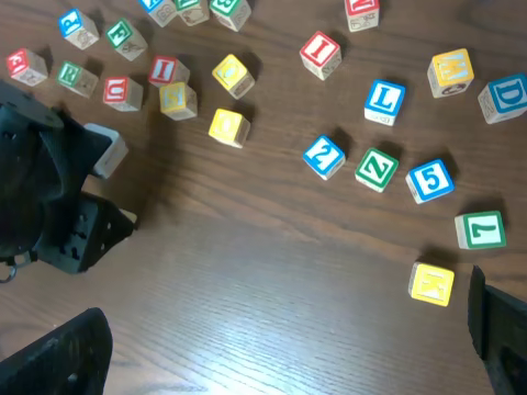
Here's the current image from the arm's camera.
how far left or right do the fingers have to go to be in line with the yellow cube near <430, 278>
Right 5.1in.
how far left or right do the fingers have to go to be in line with the blue-lettered cube near <506, 99>
Right 7.8in.
camera view, up or down, to get the fingers pointed at the blue-lettered cube near <506, 99>
Up.
Need depth of the yellow cube near <430, 278> from the camera.
12.0in.
Estimate how far from the lens the blue-lettered cube near <506, 99> is.
12.0in.
